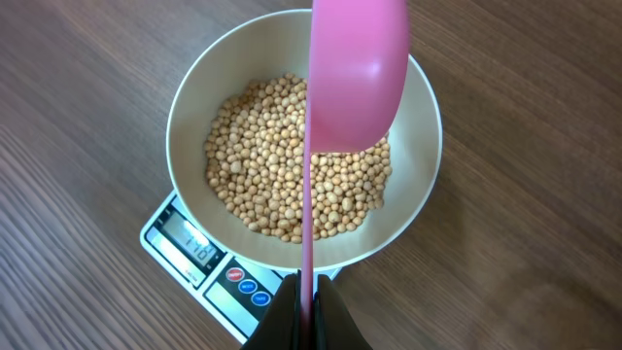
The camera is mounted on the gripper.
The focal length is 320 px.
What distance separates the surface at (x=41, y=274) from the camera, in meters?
0.284 m

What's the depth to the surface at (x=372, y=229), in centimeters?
20.7 cm

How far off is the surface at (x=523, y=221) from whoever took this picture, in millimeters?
271 mm

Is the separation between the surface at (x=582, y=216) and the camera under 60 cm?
yes

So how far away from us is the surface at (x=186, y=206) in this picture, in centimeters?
18.2 cm

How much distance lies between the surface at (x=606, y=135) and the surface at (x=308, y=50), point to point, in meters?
0.281 m

